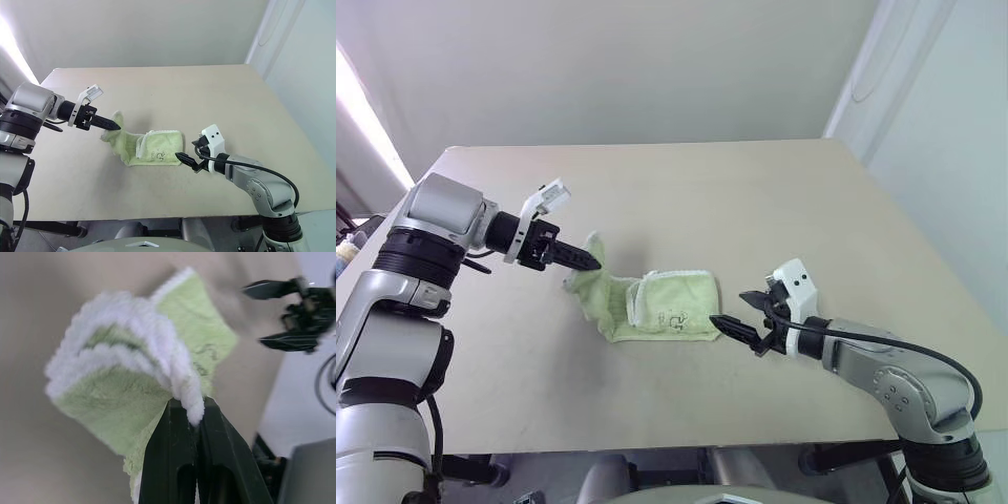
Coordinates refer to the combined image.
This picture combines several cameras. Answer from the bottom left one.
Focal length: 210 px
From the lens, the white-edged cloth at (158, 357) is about 2.9 inches away.
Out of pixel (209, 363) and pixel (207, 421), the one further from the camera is pixel (209, 363).
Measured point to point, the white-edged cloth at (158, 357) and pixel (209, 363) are 7.1 inches apart.
